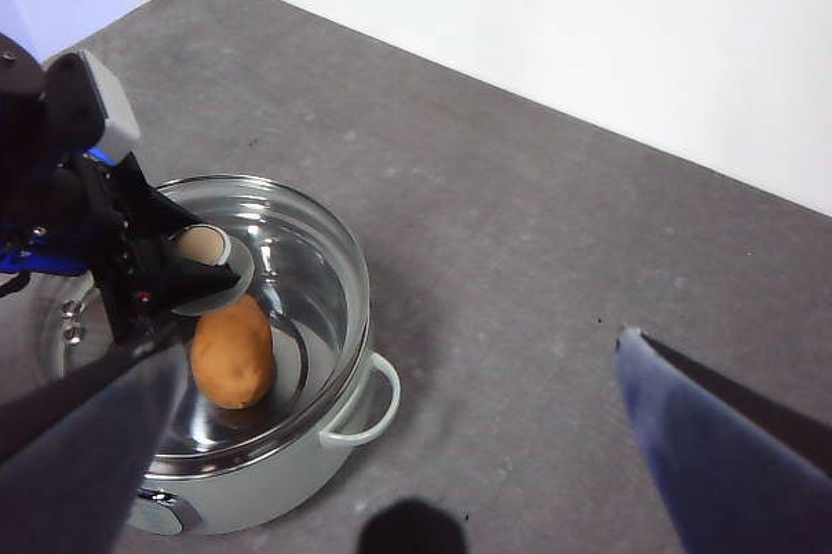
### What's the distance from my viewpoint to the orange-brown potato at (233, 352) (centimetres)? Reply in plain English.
47.5 centimeters, roughly.

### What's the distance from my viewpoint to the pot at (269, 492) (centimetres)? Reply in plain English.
43.1 centimeters, roughly.

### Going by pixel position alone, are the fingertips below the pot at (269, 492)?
No.

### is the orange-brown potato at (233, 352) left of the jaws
yes

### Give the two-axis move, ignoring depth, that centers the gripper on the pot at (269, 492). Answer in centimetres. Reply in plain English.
Approximately 9.1 centimeters to the left and 25.8 centimeters down.

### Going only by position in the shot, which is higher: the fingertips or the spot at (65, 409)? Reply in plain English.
In the shot, the fingertips appear higher than the spot at (65, 409).

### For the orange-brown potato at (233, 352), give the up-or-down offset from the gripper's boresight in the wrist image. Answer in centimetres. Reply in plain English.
Jog 19.3 centimeters down.

